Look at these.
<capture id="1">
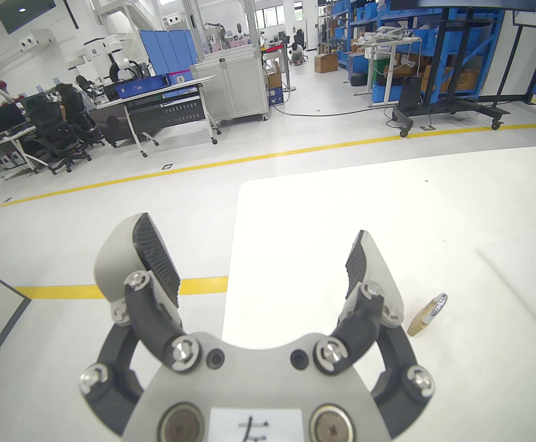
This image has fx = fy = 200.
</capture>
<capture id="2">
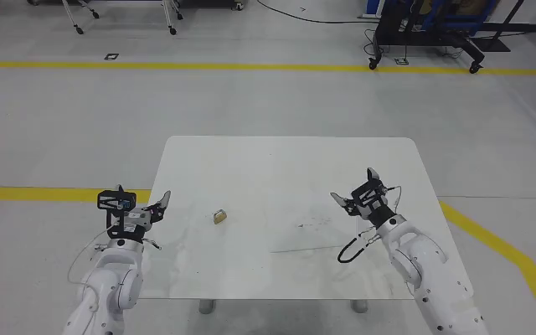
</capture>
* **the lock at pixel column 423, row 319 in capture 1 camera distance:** 0.21 m.
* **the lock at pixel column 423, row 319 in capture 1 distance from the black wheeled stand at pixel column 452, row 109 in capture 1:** 2.80 m.
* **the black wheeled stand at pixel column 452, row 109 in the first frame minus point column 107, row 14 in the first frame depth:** -2.38 m.
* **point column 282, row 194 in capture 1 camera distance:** 0.45 m.
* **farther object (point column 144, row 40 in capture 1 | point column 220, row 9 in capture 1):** Point column 144, row 40 in capture 1.
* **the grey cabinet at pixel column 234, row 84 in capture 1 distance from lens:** 2.73 m.
